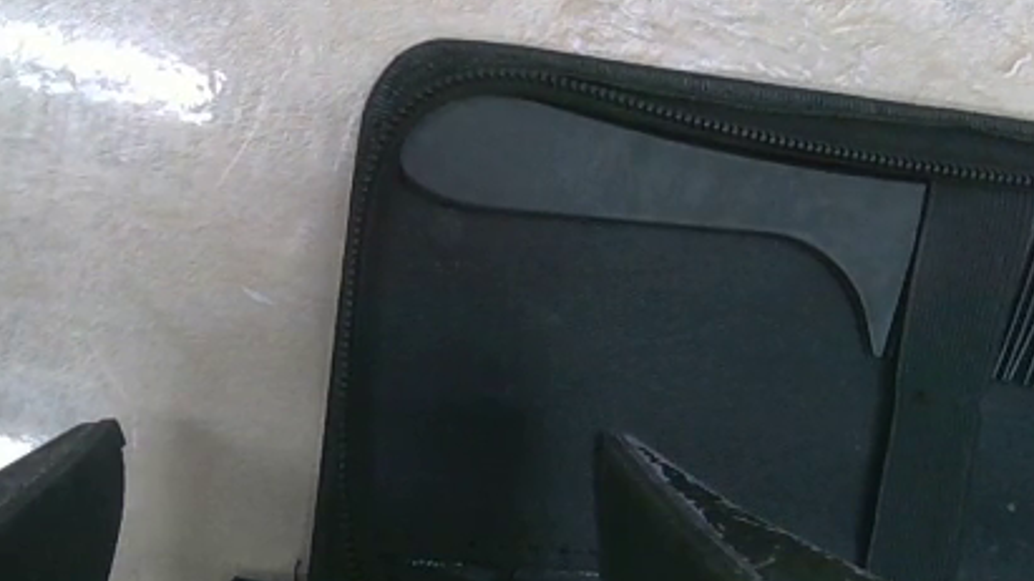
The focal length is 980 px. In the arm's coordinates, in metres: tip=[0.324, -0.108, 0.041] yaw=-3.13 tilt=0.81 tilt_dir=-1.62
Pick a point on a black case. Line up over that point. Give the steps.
Black case: pixel (904, 328)
Going straight down, the gripper lands at: (351, 437)
Offset right in the image ≈ 0.098 m
Offset up in the image ≈ 0.019 m
Image right, in the arm's axes = (cos(yaw), sin(yaw)) = (cos(-3.13), sin(-3.13)) = (-1.000, -0.012)
Image up, in the arm's axes = (-sin(yaw), cos(yaw)) = (0.012, -1.000)
Move = offset right · image right + offset up · image up = 0.098 · (-1.000, -0.012) + 0.019 · (0.012, -1.000) = (-0.098, -0.020) m
New position = tip + move = (0.324, -0.108) + (-0.098, -0.020) = (0.226, -0.128) m
Length of the move = √((-0.098)² + (-0.020)²) = 0.100 m
Lined up before the move (within 0.02 m)? 0.100 ≥ 0.02, so no
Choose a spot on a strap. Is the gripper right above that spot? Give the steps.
Strap: pixel (977, 227)
Going straight down, the gripper lands at: (351, 437)
Offset right in the image ≈ 0.110 m
Offset up in the image ≈ 0.037 m
Image right, in the arm's axes = (cos(yaw), sin(yaw)) = (cos(-3.13), sin(-3.13)) = (-1.000, -0.012)
Image up, in the arm's axes = (-sin(yaw), cos(yaw)) = (0.012, -1.000)
Move = offset right · image right + offset up · image up = 0.110 · (-1.000, -0.012) + 0.037 · (0.012, -1.000) = (-0.110, -0.038) m
New position = tip + move = (0.324, -0.108) + (-0.110, -0.038) = (0.214, -0.146) m
Length of the move = √((-0.110)² + (-0.038)²) = 0.116 m
Lined up (within 0.02 m)? 0.116 ≥ 0.02, so no
